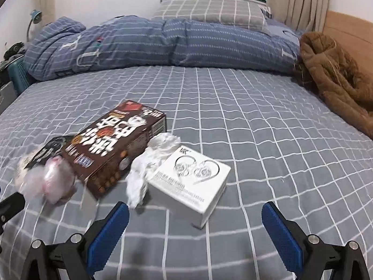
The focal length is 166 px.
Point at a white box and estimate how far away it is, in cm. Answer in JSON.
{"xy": [190, 182], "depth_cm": 17.0}
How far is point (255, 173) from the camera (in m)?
0.23
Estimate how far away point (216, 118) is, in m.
0.32
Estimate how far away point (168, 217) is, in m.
0.18
